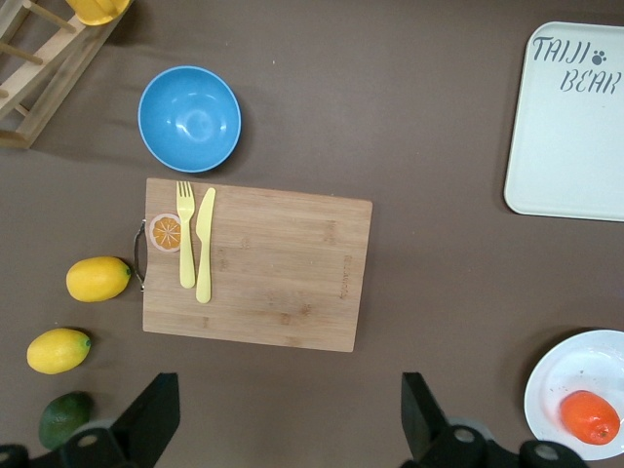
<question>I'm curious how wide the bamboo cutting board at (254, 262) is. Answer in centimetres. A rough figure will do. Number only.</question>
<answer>33</answer>
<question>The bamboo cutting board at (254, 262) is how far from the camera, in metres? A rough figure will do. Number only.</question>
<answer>0.57</answer>
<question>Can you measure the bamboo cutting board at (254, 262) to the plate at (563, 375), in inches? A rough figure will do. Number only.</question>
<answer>21</answer>
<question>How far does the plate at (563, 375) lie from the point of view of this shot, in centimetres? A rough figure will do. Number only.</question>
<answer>61</answer>
